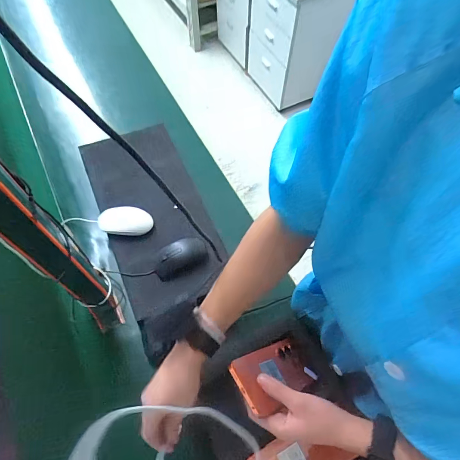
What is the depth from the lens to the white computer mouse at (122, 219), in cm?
69.9
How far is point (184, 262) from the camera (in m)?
0.647
